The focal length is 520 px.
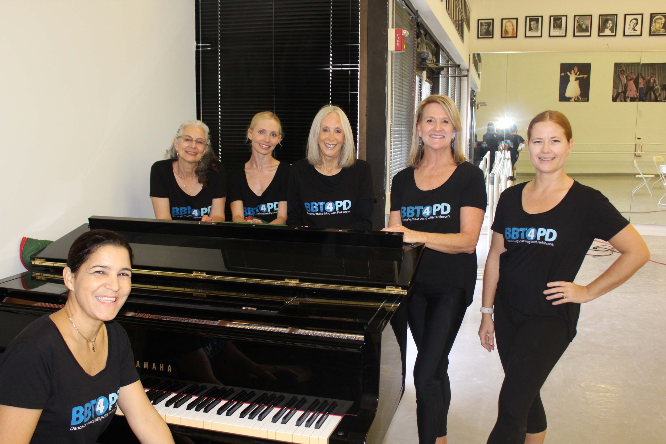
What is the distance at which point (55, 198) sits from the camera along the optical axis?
8.73 ft

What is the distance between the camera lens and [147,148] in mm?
3389

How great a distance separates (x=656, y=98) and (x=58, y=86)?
932cm

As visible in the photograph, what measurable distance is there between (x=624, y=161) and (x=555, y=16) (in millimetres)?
2822

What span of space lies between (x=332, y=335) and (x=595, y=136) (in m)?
8.80

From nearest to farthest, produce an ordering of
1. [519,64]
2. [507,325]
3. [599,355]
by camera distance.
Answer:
[507,325]
[599,355]
[519,64]

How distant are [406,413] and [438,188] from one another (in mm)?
1411

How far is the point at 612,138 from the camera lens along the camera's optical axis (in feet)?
29.3

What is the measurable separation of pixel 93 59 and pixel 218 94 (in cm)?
120

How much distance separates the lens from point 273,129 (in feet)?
9.91

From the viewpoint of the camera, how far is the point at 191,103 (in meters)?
3.91

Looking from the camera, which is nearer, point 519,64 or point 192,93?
point 192,93

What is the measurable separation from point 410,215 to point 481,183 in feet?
1.05

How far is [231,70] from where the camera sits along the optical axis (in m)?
3.94

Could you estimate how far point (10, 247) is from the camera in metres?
2.46

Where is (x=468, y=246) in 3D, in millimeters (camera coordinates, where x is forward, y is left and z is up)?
(2070, -539, -98)

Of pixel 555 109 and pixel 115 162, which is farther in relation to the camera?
pixel 555 109

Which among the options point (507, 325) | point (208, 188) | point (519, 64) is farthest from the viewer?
point (519, 64)

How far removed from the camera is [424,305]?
7.19 feet

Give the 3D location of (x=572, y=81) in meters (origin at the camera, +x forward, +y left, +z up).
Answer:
(8.97, -4.11, 2.41)

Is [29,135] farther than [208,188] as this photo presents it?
No

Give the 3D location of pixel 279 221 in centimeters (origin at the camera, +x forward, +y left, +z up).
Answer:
(289, 30, 0)

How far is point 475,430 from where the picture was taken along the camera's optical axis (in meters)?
2.71
